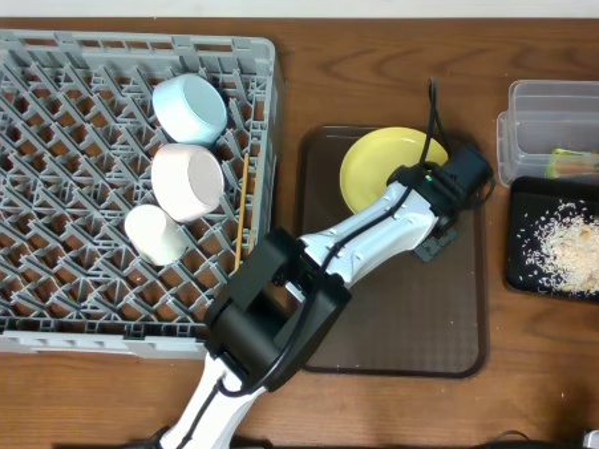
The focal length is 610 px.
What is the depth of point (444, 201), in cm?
65.0
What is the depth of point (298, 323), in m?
0.51
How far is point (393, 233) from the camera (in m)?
0.59
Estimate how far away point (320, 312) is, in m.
0.50
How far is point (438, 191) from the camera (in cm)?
65.8
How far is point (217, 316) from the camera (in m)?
0.54
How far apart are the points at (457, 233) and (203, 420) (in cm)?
42.1
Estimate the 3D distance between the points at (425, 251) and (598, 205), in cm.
23.6
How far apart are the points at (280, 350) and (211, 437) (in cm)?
17.0
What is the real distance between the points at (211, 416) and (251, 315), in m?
0.14
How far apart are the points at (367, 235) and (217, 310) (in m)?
0.15
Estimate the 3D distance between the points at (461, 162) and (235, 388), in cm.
36.9
